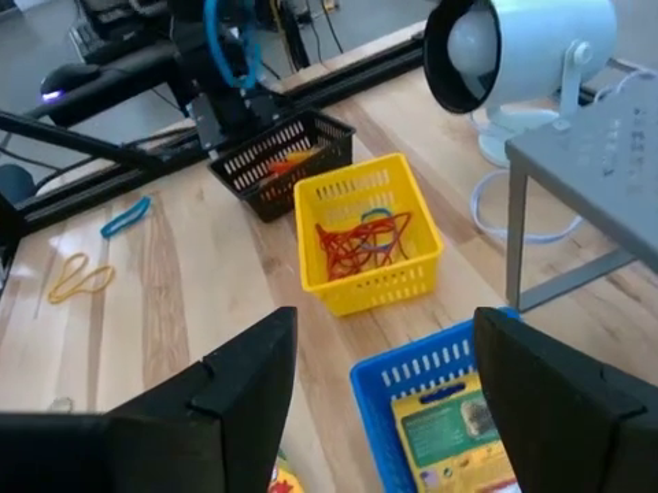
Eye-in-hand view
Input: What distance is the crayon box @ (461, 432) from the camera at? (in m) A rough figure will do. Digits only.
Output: 0.27
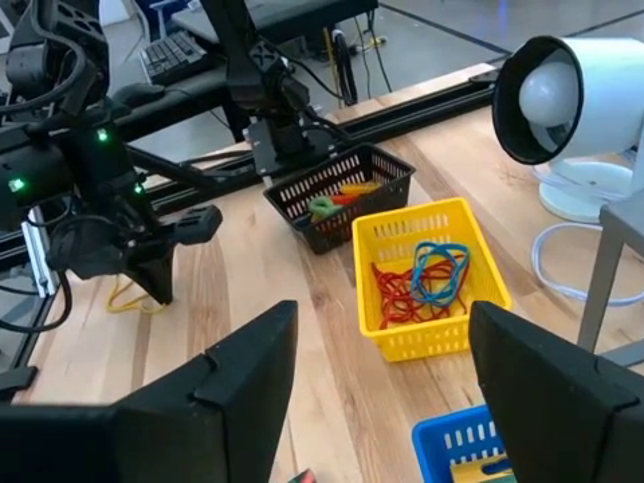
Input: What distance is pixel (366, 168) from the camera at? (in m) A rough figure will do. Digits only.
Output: 0.59
